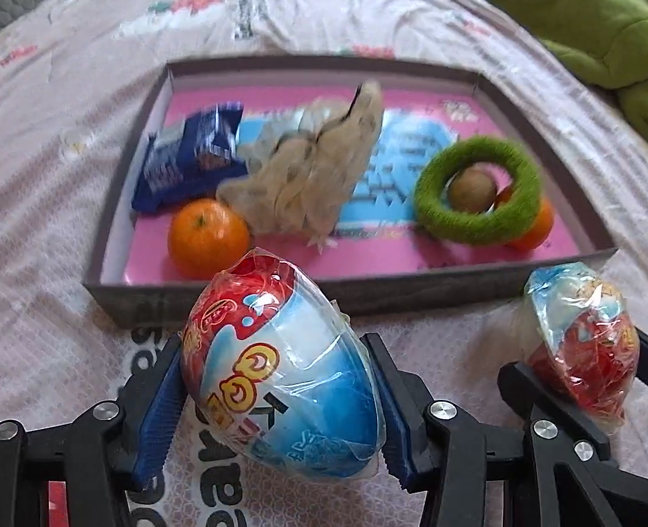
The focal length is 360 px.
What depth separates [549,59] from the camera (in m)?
0.42

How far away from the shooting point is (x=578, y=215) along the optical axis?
0.692 feet

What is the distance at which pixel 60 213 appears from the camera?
180 millimetres

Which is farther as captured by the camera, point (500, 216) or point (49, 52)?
point (49, 52)

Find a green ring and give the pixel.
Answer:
[480,192]

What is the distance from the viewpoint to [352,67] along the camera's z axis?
28.6 centimetres

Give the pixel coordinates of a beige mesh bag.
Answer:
(320,174)

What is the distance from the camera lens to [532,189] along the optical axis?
0.537ft

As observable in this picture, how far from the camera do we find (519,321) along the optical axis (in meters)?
0.13

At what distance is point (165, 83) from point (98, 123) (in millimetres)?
64

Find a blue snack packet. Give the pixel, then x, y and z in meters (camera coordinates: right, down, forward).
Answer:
(192,154), at (-0.069, -0.058, 0.174)

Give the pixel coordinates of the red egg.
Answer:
(582, 349)

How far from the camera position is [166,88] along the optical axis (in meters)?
0.25

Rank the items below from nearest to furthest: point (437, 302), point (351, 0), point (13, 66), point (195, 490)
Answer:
point (195, 490) < point (437, 302) < point (13, 66) < point (351, 0)

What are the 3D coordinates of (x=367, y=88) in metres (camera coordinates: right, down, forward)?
(0.023, -0.084, 0.158)

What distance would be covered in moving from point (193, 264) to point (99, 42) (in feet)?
1.28

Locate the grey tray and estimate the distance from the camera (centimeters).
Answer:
[401, 297], 16.0 centimeters

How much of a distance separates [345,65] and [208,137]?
173 millimetres

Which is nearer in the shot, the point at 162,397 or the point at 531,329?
the point at 162,397

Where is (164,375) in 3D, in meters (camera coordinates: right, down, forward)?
(-0.043, 0.031, 0.088)

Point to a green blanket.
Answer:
[634, 40]

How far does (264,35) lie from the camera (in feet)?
1.13

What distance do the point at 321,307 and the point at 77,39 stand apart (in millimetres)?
506
